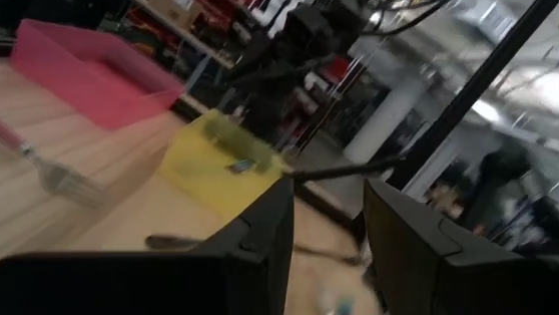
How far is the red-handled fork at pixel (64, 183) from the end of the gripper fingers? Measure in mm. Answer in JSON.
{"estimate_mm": 358}
